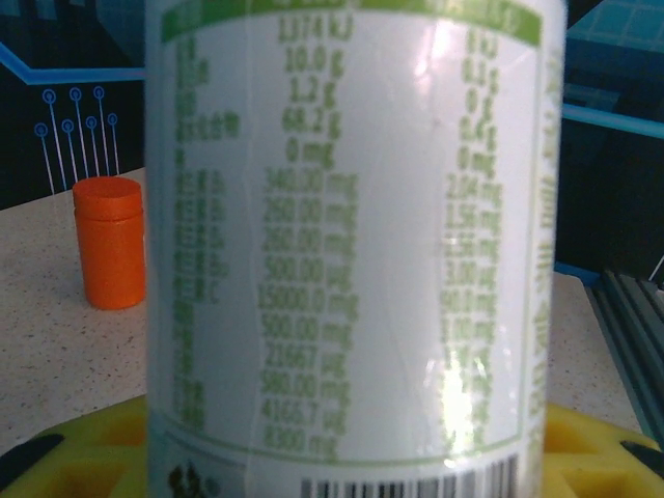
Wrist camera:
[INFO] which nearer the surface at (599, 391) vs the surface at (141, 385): the surface at (141, 385)
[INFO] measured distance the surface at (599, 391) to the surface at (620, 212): 321 millimeters
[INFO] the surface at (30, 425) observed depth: 255 millimeters
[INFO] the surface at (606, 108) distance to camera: 531 millimeters
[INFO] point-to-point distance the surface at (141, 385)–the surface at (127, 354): 36 millimeters
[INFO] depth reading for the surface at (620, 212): 571 millimeters
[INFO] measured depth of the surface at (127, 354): 318 millimeters
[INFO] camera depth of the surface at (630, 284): 577 millimeters
